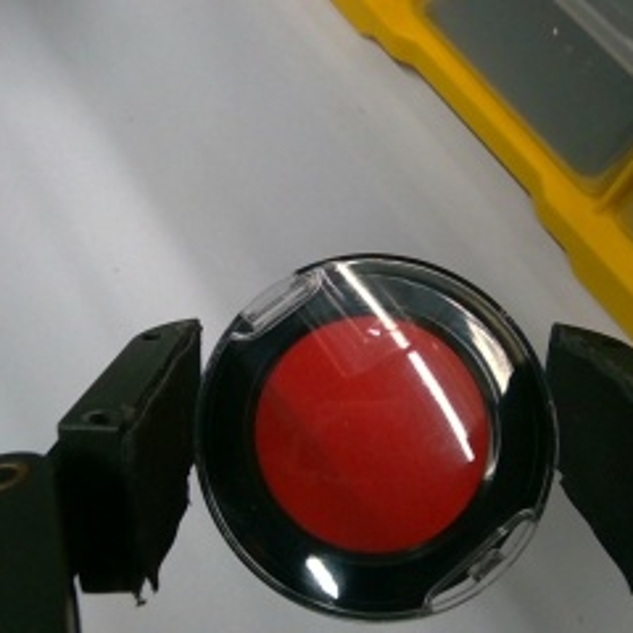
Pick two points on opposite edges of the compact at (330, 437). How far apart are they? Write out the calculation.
Real size ≈ 5.0 cm
Edges: (196, 437), (555, 437)
Apparent size = 555 - 196 = 359 px
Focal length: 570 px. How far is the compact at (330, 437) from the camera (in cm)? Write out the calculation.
Distance from the camera = focal length · real size / apparent size = 570 · 5.0 / 359 = 7.9 cm
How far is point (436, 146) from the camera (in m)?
0.241
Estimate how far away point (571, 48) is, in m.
0.172
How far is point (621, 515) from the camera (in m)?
0.075
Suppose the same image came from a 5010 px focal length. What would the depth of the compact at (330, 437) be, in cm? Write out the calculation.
Distance from the camera = focal length · real size / apparent size = 5010 · 5.0 / 359 = 69.8 cm
